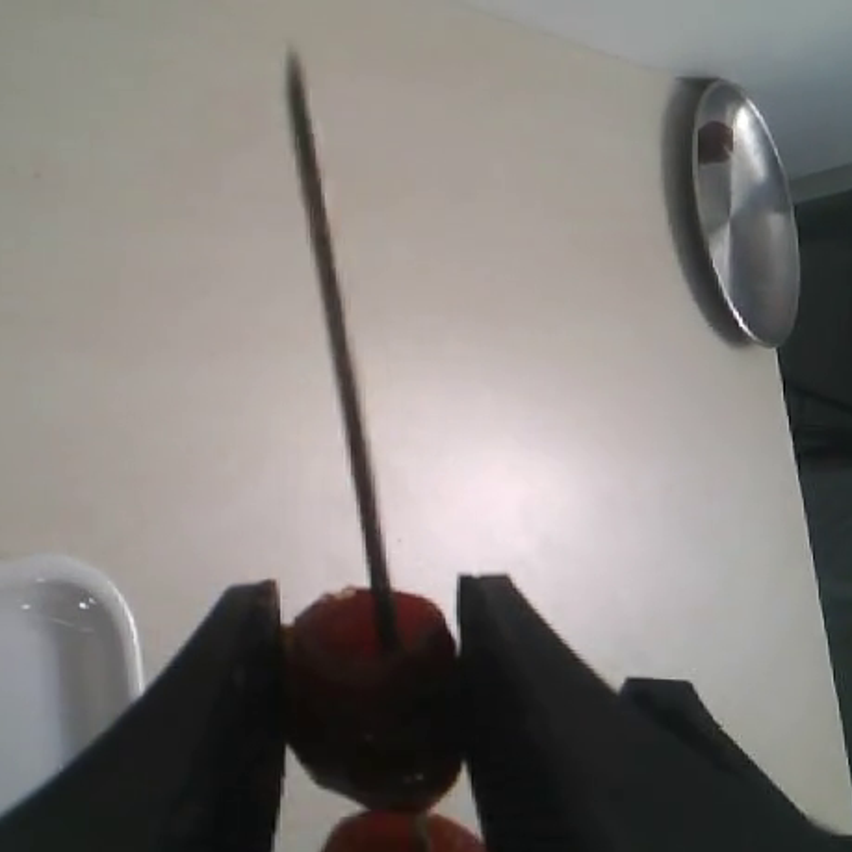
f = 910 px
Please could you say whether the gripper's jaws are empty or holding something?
Holding something red

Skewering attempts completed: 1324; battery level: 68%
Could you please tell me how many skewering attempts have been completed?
1324 attempts

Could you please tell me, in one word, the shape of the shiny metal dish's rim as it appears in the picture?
Oval

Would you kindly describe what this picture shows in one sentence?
A dark gripper holds a round red item with a thin stick poking out of it above a pale tabletop, with a shiny metal dish near the table's edge and part of a white dish at the left.

Measure the gap from the fingertips to the spot @ column 375, row 698. In inches, please. Leave out the unit.
0.5

